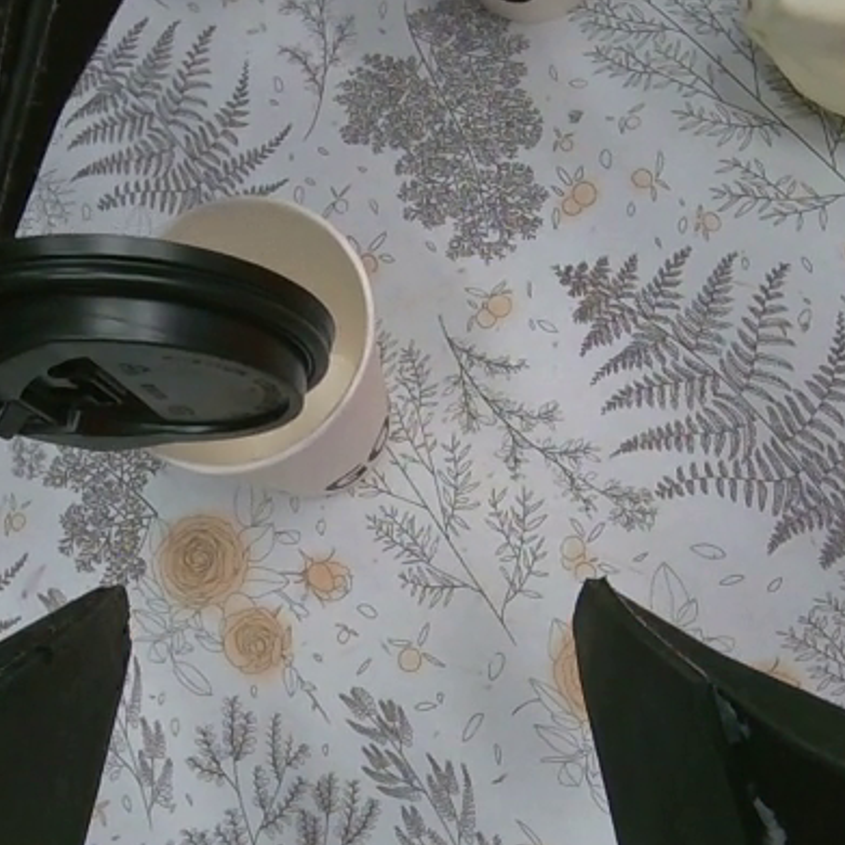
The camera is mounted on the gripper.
- fingertip plane to the lid at (91, 342): 4.3 centimeters
- lateral correction for the cup at (318, 454): left
- forward gripper travel left to the cup at (318, 454): 10.3 centimeters
